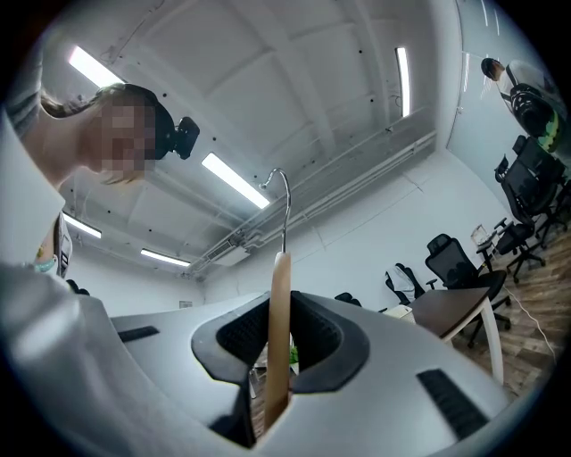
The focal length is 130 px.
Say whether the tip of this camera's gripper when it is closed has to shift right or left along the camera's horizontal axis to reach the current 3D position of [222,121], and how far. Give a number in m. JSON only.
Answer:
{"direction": "left", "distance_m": 0.984}

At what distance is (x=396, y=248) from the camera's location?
79.41 inches

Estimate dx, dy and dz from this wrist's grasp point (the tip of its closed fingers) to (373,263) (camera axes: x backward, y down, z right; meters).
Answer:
(-2.048, 0.629, 1.627)

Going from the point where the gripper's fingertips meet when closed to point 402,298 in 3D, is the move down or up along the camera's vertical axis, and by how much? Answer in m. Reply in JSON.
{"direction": "down", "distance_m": 1.055}

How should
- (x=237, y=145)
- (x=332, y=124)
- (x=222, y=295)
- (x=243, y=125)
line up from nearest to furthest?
(x=243, y=125) < (x=237, y=145) < (x=332, y=124) < (x=222, y=295)

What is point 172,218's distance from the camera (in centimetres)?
250.0

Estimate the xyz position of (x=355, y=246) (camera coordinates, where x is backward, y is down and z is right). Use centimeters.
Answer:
(-245.0, 40.0, 139.2)

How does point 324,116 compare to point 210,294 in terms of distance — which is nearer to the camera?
point 324,116

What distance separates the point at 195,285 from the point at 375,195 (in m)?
6.005

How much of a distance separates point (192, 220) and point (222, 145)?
179.7 centimetres

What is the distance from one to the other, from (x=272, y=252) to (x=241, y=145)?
8.282 feet

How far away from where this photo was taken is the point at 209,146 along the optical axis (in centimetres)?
192.9

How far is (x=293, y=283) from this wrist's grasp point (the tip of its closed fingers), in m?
2.960

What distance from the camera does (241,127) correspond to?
6.252ft

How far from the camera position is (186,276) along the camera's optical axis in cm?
378.8

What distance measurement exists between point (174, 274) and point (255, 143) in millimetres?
4539

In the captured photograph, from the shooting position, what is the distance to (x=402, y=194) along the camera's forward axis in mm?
2275

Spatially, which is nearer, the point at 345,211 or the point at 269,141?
the point at 269,141

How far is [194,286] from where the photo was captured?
13.031ft

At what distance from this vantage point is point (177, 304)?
3105mm

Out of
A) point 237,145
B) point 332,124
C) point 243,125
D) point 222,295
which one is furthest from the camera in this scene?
point 222,295

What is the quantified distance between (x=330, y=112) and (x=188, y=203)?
3.342 metres

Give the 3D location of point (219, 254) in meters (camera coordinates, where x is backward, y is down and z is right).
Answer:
(-3.133, 0.708, -1.611)

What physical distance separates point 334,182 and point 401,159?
5.300ft

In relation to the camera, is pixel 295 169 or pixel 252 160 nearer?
pixel 252 160

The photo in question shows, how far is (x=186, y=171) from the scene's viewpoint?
2057 millimetres

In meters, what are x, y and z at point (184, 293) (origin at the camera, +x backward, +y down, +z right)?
(-3.504, 2.164, -3.248)
